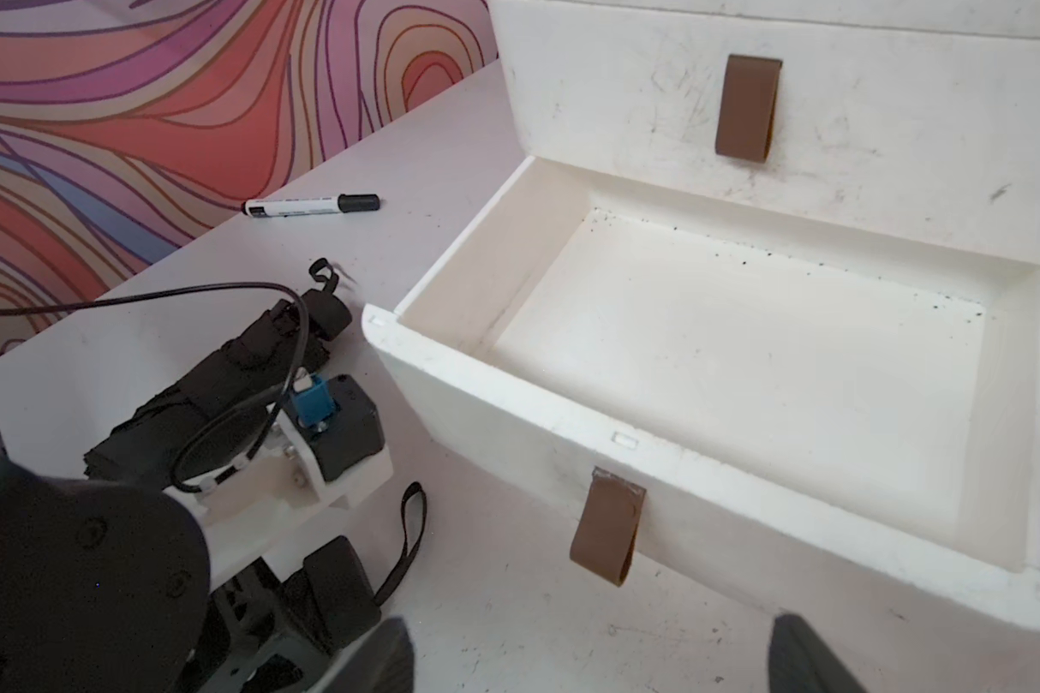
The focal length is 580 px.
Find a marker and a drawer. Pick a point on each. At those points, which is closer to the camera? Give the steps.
Marker: at (352, 202), depth ~ 56.9 cm
Drawer: at (803, 373), depth ~ 28.3 cm
Comparison: 28.3 < 56.9
Closer: drawer
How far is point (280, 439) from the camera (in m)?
0.240
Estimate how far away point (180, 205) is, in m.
0.617
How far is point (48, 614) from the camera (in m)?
0.130
